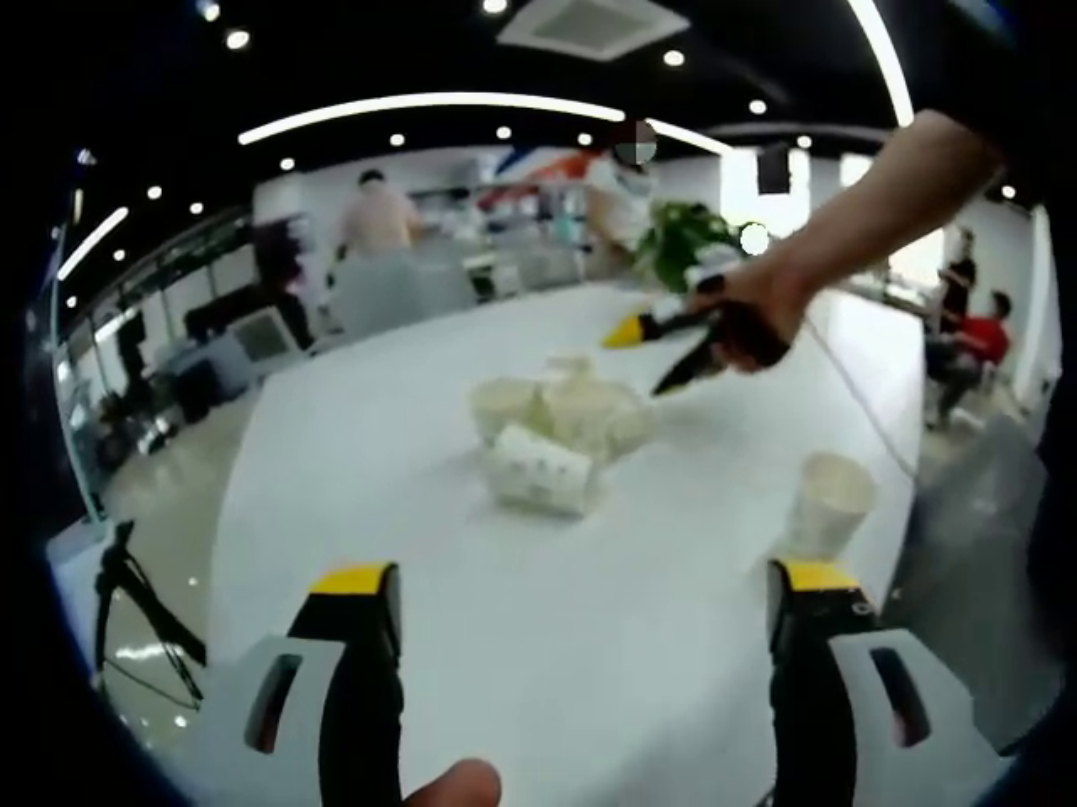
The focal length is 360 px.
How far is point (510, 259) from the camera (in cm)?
255.7
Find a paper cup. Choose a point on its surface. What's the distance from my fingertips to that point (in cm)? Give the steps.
Where the fingertips would meet: at (567, 552), depth ≈ 12.4 cm
Paper cup: at (529, 469), depth ≈ 30.7 cm
Forward = object depth - fingertip depth = 30.7 - 12.4 = 18.3 cm
Right of the fingertips ≈ -3.7 cm
Down from the fingertips ≈ -0.2 cm
Straight-line distance = sqrt(forward^2 + right^2 + down^2) = sqrt(18.3^2 + (-3.7)^2 + (-0.2)^2) = 18.7 cm
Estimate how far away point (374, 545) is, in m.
0.289
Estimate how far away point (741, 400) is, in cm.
49.8
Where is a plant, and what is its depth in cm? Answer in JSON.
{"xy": [685, 227], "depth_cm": 70.6}
